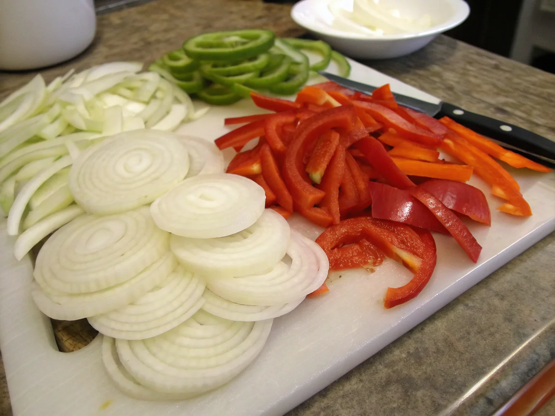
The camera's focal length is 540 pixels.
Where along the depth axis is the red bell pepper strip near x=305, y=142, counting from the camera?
14.3 in
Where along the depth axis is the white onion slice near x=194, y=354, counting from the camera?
10.7 in
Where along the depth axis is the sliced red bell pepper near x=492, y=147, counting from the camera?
14.6 in
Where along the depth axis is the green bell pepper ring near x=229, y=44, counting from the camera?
18.9 in
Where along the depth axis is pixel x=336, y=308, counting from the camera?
11.9 in
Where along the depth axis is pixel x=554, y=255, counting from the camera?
12.9 in
